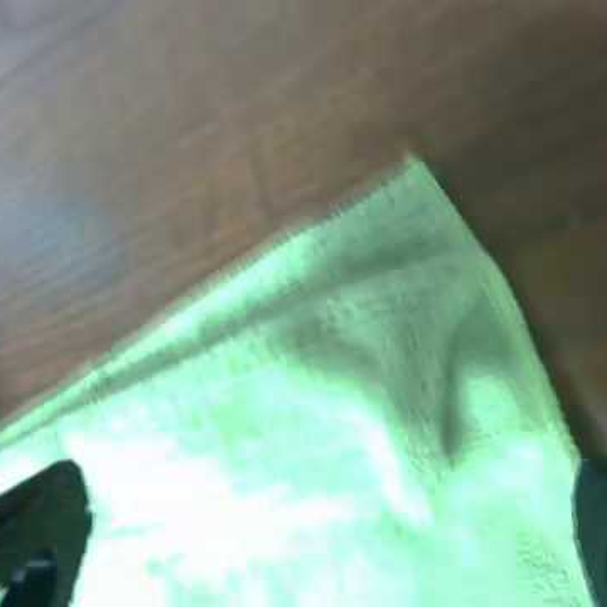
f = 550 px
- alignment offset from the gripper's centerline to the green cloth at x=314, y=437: left by 0.2 cm, then down by 2.9 cm
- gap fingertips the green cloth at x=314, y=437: 6.1 cm
